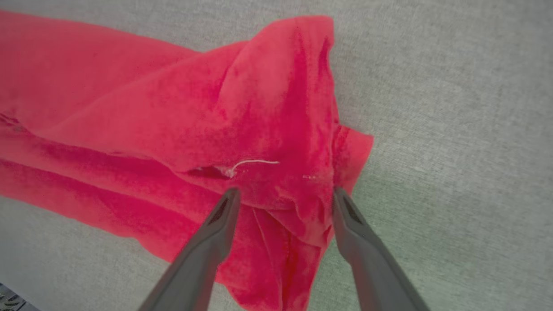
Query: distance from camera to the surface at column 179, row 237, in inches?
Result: 5.2
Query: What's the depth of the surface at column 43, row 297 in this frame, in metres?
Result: 0.166
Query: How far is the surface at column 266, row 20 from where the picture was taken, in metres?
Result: 0.139
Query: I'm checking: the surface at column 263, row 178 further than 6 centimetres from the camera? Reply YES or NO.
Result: YES.
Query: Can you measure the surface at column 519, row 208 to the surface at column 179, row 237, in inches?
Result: 7.6
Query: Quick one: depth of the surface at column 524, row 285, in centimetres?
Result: 11.0
